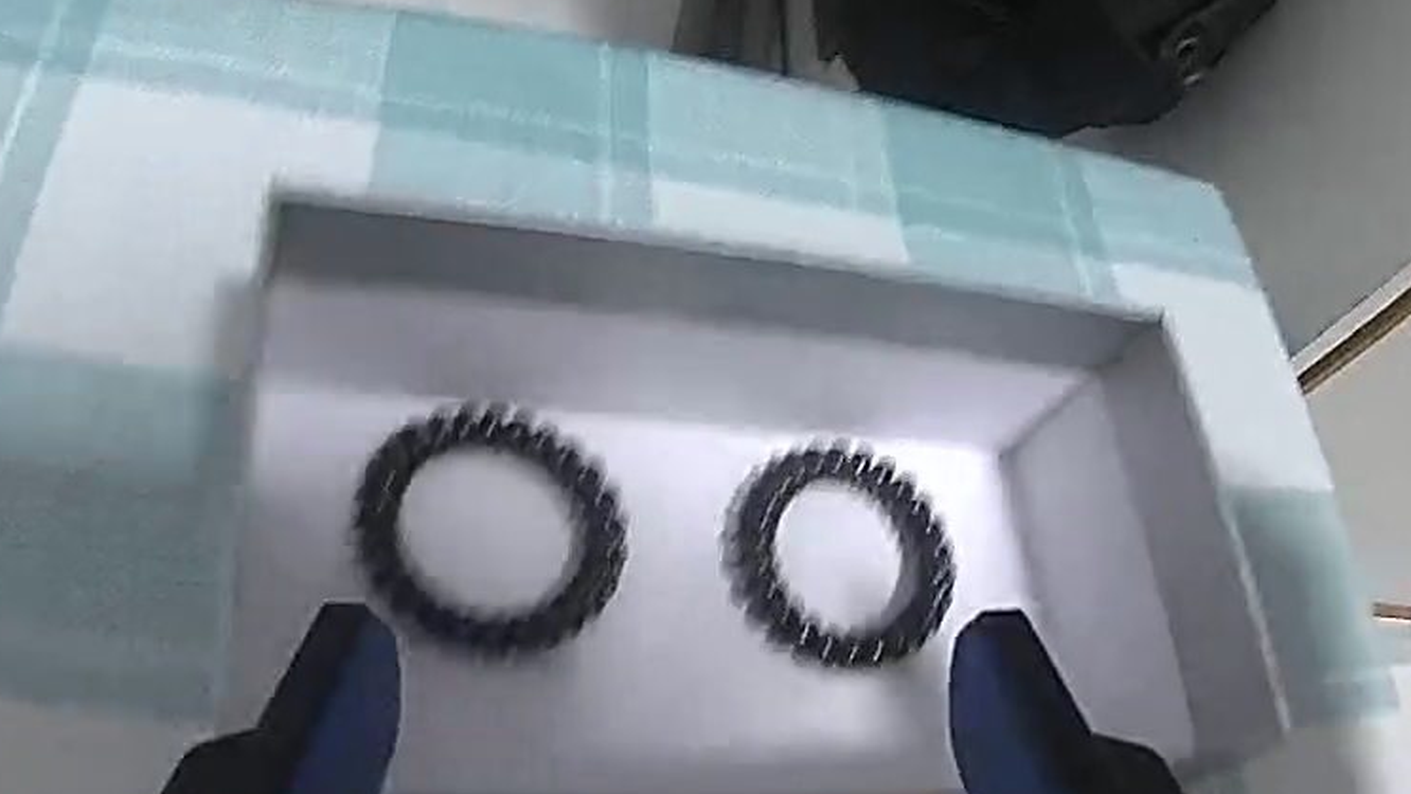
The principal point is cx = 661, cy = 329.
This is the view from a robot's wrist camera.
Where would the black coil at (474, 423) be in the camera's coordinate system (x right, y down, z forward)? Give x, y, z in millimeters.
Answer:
(-38, 14, 227)
